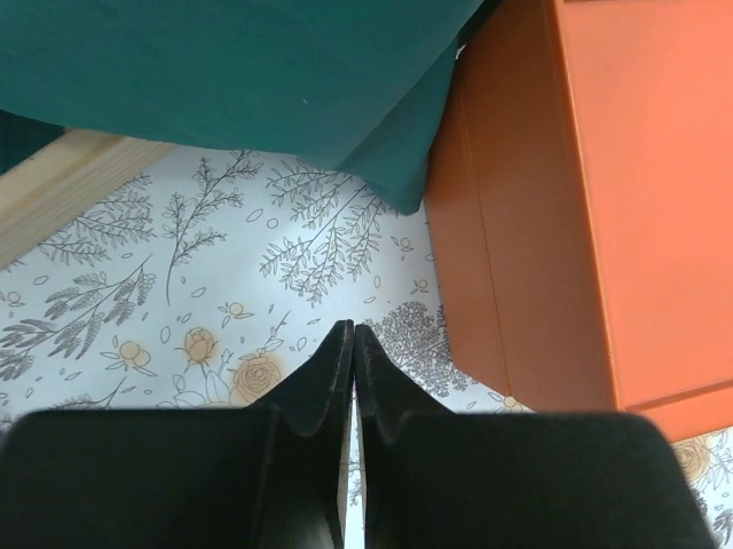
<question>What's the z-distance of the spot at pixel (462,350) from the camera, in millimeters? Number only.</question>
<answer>263</answer>
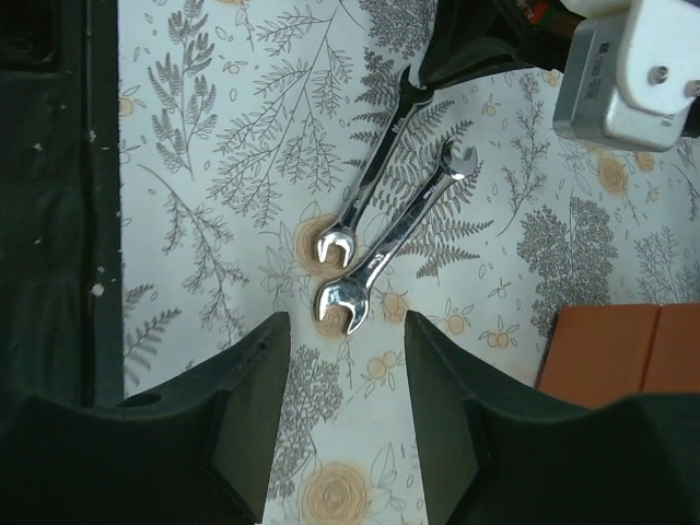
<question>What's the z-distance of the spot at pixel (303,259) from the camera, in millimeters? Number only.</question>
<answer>256</answer>
